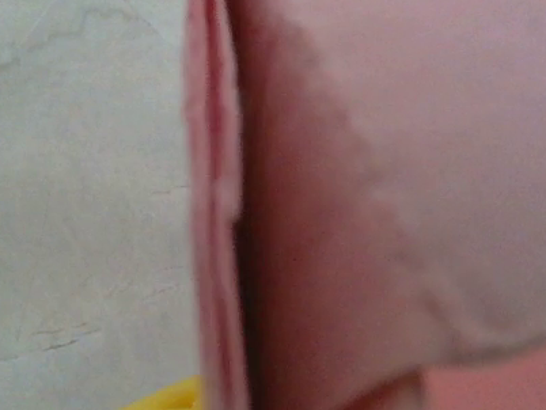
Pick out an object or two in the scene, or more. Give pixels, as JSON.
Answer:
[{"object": "doubled pink wall", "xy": [461, 120]}]

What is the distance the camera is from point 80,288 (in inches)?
6.06

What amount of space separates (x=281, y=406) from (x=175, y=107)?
12.5 cm

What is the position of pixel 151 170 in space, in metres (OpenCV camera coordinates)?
(-0.040, -0.011, 0.173)

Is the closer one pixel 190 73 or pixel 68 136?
pixel 68 136

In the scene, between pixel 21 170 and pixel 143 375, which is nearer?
pixel 21 170

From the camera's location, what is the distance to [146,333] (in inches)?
6.60

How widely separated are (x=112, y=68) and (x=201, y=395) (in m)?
0.118

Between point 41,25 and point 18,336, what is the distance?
0.089m

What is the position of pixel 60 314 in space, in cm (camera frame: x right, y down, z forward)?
(-6.1, 3.1, 14.9)

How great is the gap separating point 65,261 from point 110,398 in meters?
0.044

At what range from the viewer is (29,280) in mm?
144

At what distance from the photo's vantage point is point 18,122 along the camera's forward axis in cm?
14.4

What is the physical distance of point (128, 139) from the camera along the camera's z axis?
0.167 metres

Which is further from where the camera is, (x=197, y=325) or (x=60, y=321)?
(x=197, y=325)

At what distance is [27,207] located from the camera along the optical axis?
0.474ft

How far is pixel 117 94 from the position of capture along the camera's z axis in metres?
0.166

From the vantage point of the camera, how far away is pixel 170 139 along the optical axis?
0.178 m
